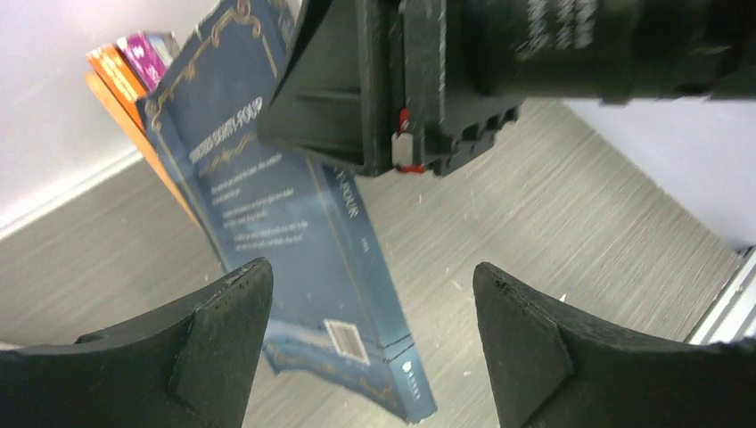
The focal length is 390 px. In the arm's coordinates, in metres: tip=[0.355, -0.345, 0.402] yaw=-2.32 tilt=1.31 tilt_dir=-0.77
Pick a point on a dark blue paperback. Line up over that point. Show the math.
Dark blue paperback: pixel (276, 205)
Where the gripper would land: (367, 278)
Error right in the image ≈ -0.045 m
Error up in the image ≈ 0.038 m
Image right, in the arm's axes = (cos(yaw), sin(yaw)) = (cos(-2.32), sin(-2.32)) = (-0.681, -0.732)
Image up, in the arm's axes = (-sin(yaw), cos(yaw)) = (0.732, -0.681)
Move = error right × image right + error up × image up = -0.045 × (-0.681, -0.732) + 0.038 × (0.732, -0.681) = (0.058, 0.007) m
New position = tip + move = (0.355, -0.345) + (0.058, 0.007) = (0.413, -0.338) m
Distance to move = √(0.058² + 0.007²) = 0.058 m
Lined up to begin with (within 0.02 m)? 0.058 ≥ 0.02, so no
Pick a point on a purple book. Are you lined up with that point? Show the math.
Purple book: pixel (151, 49)
Where the gripper would land: (367, 278)
Error right in the image ≈ -0.190 m
Error up in the image ≈ 0.231 m
Image right, in the arm's axes = (cos(yaw), sin(yaw)) = (cos(-2.32), sin(-2.32)) = (-0.681, -0.732)
Image up, in the arm's axes = (-sin(yaw), cos(yaw)) = (0.732, -0.681)
Move = error right × image right + error up × image up = -0.190 × (-0.681, -0.732) + 0.231 × (0.732, -0.681) = (0.298, -0.018) m
New position = tip + move = (0.355, -0.345) + (0.298, -0.018) = (0.653, -0.363) m
Distance to move = √(0.298² + (-0.018)²) = 0.299 m
Lined up (within 0.02 m)? 0.299 ≥ 0.02, so no
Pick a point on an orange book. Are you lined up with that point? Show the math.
Orange book: pixel (106, 60)
Where the gripper would land: (367, 278)
Error right in the image ≈ -0.221 m
Error up in the image ≈ 0.211 m
Image right, in the arm's axes = (cos(yaw), sin(yaw)) = (cos(-2.32), sin(-2.32)) = (-0.681, -0.732)
Image up, in the arm's axes = (-sin(yaw), cos(yaw)) = (0.732, -0.681)
Move = error right × image right + error up × image up = -0.221 × (-0.681, -0.732) + 0.211 × (0.732, -0.681) = (0.305, 0.018) m
New position = tip + move = (0.355, -0.345) + (0.305, 0.018) = (0.660, -0.327) m
Distance to move = √(0.305² + 0.018²) = 0.306 m
Lined up (within 0.02 m)? 0.306 ≥ 0.02, so no
